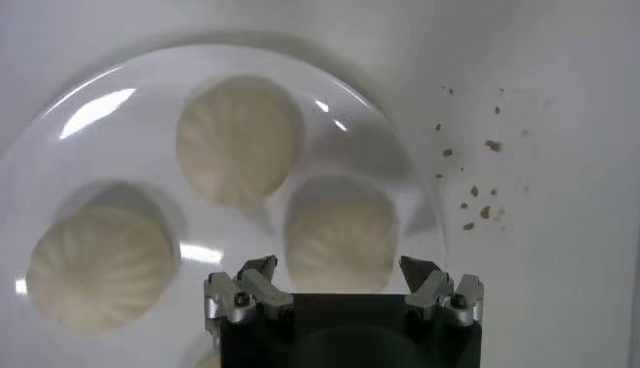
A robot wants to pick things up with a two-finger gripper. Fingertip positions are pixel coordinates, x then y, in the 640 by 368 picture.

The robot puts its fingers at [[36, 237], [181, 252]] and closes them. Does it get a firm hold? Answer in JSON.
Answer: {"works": true}

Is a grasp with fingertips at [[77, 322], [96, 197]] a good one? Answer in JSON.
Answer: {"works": true}

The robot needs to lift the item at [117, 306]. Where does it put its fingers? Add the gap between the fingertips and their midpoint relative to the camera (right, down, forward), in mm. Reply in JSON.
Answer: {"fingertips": [[55, 215], [159, 306]], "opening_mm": 90, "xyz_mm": [-145, 52, 220]}

